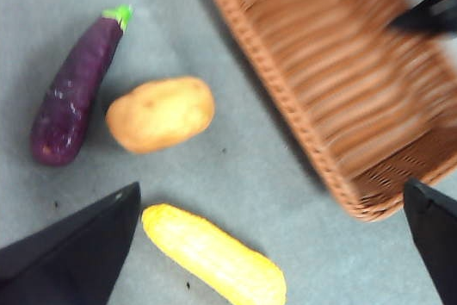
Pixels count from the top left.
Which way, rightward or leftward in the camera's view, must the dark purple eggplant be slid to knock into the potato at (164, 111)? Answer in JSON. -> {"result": "rightward"}
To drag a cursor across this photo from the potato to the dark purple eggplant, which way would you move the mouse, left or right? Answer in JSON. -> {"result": "left"}
